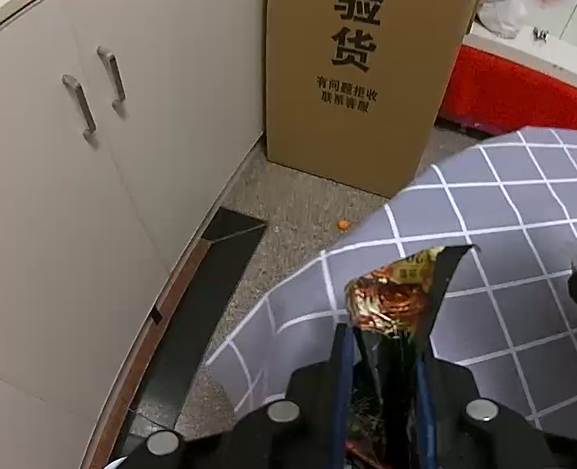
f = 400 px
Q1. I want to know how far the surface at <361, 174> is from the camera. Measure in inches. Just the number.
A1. 43.2

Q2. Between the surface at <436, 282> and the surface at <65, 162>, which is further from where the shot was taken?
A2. surface at <65, 162>

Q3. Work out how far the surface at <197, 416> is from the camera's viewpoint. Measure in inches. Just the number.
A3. 31.1

